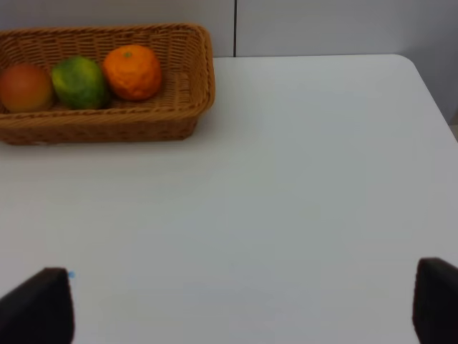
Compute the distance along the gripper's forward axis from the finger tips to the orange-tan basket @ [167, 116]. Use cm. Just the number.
36.4
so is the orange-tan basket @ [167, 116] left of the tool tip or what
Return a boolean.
true
